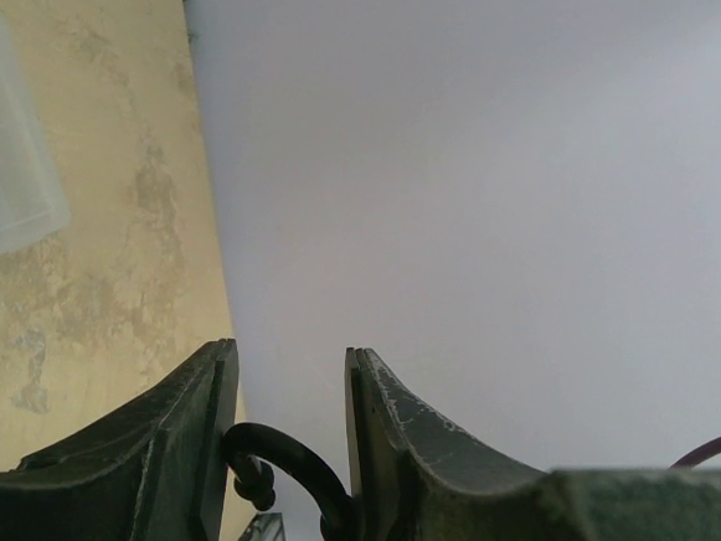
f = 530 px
What depth does the camera see the spot at pixel (427, 129) at in centimetres? Round it. Leave out the unit.
=> 69
Compare the spot at pixel (32, 415) with the spot at pixel (268, 524): which one is closer to the camera?
=> spot at pixel (32, 415)
Can you tell how far the spot at pixel (410, 231) is from the camera in centimetres? Round it. Leave out the unit.
=> 70
What's the camera depth reading for the spot at pixel (277, 525) in centimetres? Round it. Leave out the unit.
=> 72
